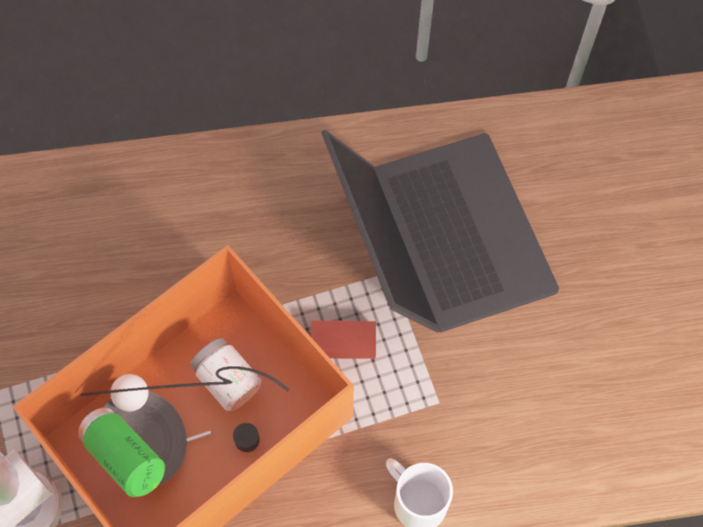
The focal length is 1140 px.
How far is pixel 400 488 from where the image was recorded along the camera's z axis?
5.786 ft

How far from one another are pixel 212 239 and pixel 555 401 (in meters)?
0.640

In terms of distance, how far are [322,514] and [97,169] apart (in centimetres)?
72.8

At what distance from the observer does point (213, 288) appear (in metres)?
1.844

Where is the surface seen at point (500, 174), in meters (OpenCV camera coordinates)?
(0.262, -0.157, 2.004)

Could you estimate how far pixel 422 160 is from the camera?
201.4cm

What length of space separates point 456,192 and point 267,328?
40.8cm

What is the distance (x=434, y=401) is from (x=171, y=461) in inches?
16.90

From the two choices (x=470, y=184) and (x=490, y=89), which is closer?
(x=470, y=184)

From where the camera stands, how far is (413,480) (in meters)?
1.783

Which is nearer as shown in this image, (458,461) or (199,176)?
(458,461)

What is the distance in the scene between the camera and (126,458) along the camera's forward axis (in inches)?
63.60

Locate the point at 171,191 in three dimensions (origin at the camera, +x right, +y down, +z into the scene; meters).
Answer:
(-0.315, -0.127, 2.000)

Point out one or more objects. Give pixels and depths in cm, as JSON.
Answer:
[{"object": "cap", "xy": [246, 437], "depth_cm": 178.8}, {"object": "ball", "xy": [130, 397], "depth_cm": 172.1}]

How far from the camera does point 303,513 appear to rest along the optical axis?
1775 mm

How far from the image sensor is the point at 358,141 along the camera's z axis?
2.042 meters

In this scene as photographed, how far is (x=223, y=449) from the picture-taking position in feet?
5.942
